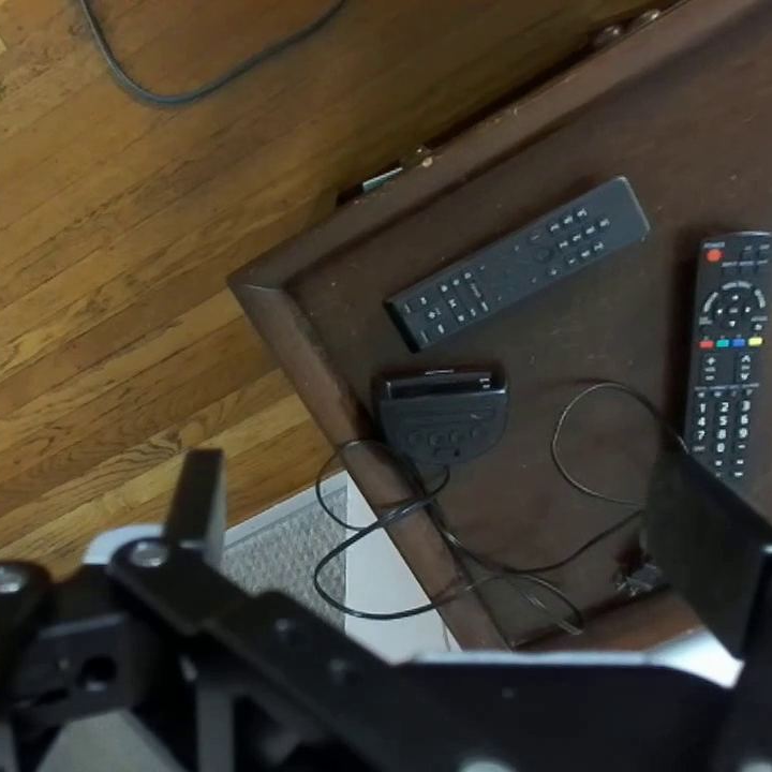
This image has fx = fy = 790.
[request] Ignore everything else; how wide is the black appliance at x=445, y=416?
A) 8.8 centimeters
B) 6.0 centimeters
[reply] A) 8.8 centimeters
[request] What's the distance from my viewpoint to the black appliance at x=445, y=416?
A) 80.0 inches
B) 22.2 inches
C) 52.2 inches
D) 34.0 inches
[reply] B) 22.2 inches
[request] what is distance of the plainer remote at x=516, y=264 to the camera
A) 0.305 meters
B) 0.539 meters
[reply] B) 0.539 meters
